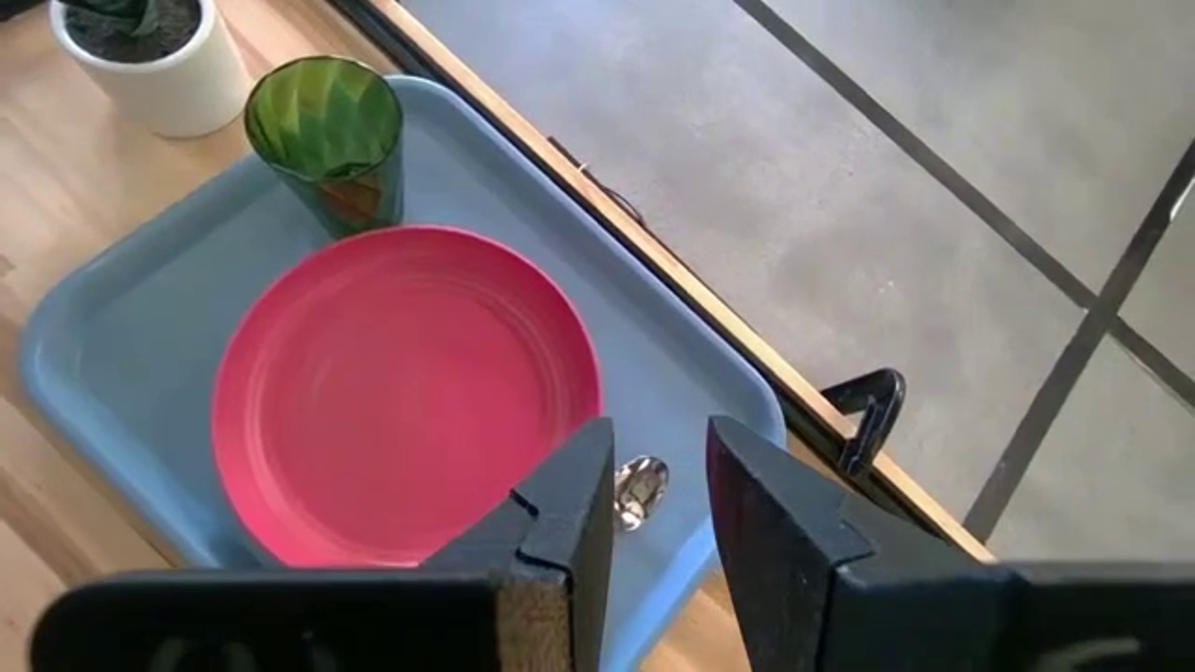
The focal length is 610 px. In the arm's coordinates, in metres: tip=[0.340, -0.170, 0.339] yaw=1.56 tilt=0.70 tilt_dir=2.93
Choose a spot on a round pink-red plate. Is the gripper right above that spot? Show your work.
Round pink-red plate: at (407, 383)
Going straight down, the gripper lands at: (542, 516)
Error right in the picture: about -0.099 m
Error up in the picture: about 0.090 m
Picture right, in the arm's axes = (cos(yaw), sin(yaw)) = (cos(1.56), sin(1.56)) = (0.011, 1.000)
Picture up, in the arm's axes = (-sin(yaw), cos(yaw)) = (-1.000, 0.011)
Move = error right * picture right + error up * picture up = -0.099 * (0.011, 1.000) + 0.090 * (-1.000, 0.011) = (-0.091, -0.098) m
New position = tip + move = (0.340, -0.170) + (-0.091, -0.098) = (0.249, -0.268) m
Length of the move = sqrt((-0.091)^2 + (-0.098)^2) = 0.134 m
Lined up (within 0.02 m)? 0.134 >= 0.02, so no
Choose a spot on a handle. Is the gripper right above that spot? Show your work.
Handle: at (869, 394)
Going straight down, the gripper lands at: (542, 516)
Error right in the picture: about 0.263 m
Error up in the picture: about 0.098 m
Picture right, in the arm's axes = (cos(yaw), sin(yaw)) = (cos(1.56), sin(1.56)) = (0.011, 1.000)
Picture up, in the arm's axes = (-sin(yaw), cos(yaw)) = (-1.000, 0.011)
Move = error right * picture right + error up * picture up = 0.263 * (0.011, 1.000) + 0.098 * (-1.000, 0.011) = (-0.095, 0.264) m
New position = tip + move = (0.340, -0.170) + (-0.095, 0.264) = (0.245, 0.094) m
Length of the move = sqrt((-0.095)^2 + 0.264^2) = 0.281 m
Lined up (within 0.02 m)? 0.281 >= 0.02, so no
